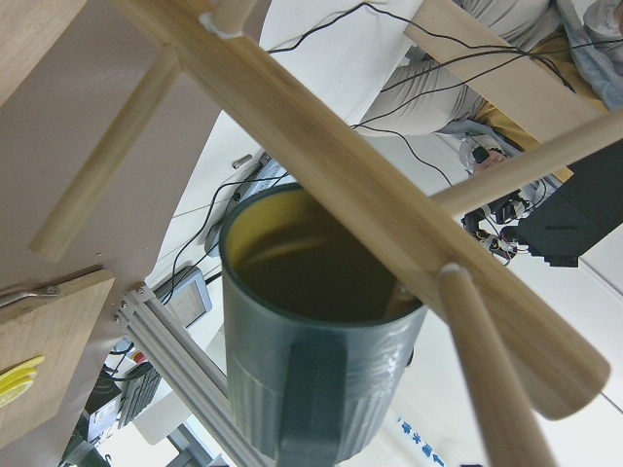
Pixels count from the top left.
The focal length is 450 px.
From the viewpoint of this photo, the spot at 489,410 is 0.082 m away.
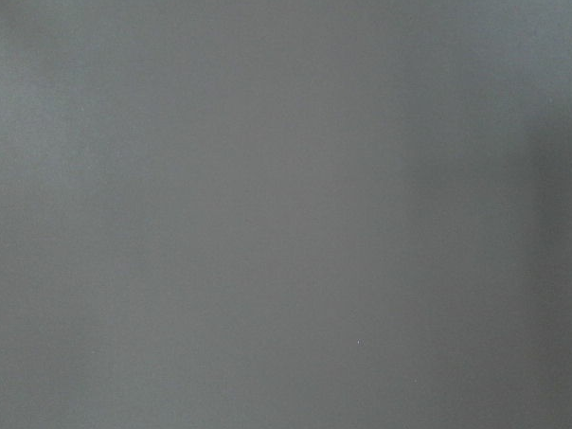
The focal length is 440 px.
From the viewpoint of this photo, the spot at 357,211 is 0.347 m away.
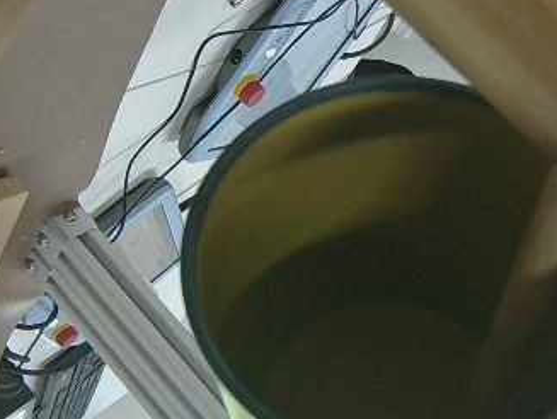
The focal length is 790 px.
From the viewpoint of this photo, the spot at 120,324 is 0.575 m away.
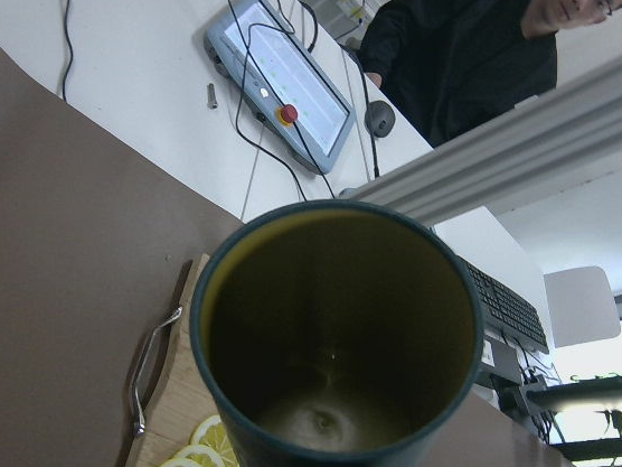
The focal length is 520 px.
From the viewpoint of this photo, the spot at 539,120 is 0.392 m away.
